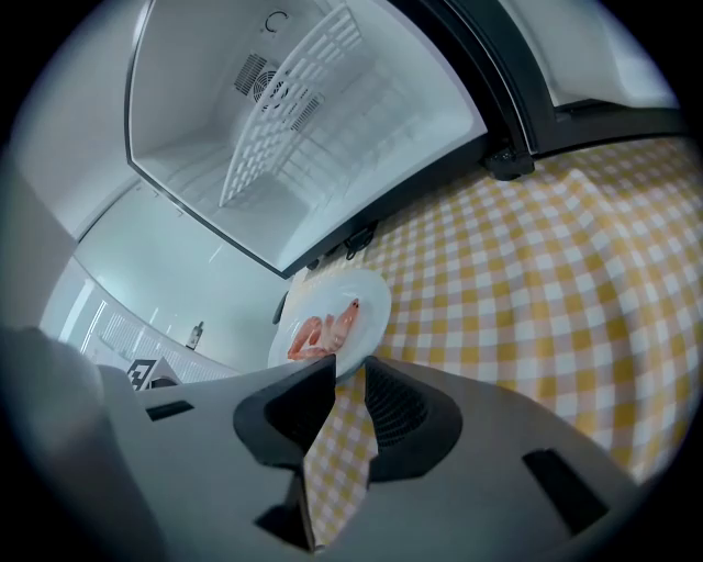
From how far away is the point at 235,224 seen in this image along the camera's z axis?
273mm

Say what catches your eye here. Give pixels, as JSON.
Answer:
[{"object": "food", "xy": [325, 325]}]

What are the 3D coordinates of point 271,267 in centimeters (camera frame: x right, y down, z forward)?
(-16.4, -1.9, 32.2)

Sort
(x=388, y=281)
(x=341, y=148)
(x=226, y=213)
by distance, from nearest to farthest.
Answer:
(x=388, y=281), (x=226, y=213), (x=341, y=148)

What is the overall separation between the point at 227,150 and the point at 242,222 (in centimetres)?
21.1

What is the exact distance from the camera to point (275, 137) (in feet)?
0.789

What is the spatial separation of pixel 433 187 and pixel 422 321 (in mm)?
136

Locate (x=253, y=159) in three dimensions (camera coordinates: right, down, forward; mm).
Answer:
(-177, -210, 235)

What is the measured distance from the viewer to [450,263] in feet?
0.399

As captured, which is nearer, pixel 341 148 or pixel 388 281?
pixel 388 281

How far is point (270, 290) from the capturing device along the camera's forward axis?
1.424 metres

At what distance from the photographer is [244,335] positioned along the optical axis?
1.133m

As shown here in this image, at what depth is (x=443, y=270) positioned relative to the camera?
125 mm

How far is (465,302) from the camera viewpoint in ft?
0.323

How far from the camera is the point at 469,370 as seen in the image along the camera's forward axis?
0.076 metres

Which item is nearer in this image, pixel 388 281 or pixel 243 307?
pixel 388 281

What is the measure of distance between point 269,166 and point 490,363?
0.496 meters

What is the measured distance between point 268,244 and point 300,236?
0.067 meters
